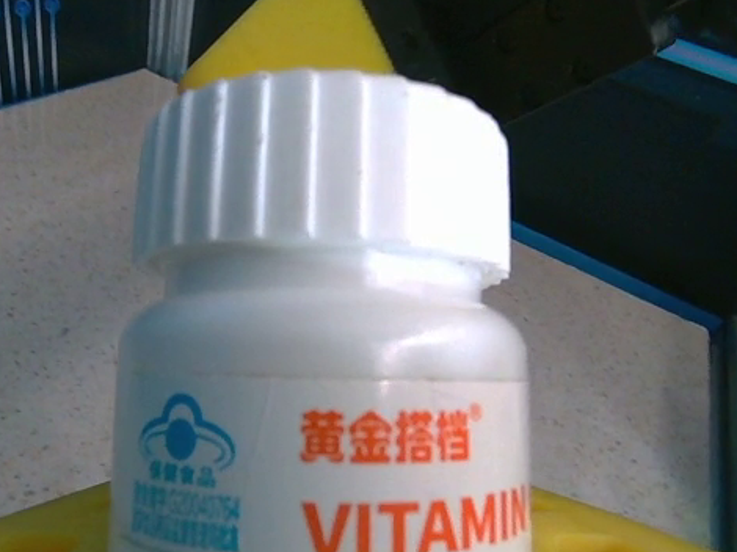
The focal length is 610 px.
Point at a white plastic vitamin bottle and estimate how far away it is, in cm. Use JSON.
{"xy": [322, 483], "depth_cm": 4.5}
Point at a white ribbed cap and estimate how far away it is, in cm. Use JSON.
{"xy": [303, 157], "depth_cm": 5.0}
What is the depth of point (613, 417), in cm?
45.1
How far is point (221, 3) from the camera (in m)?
0.752
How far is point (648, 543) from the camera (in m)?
0.064
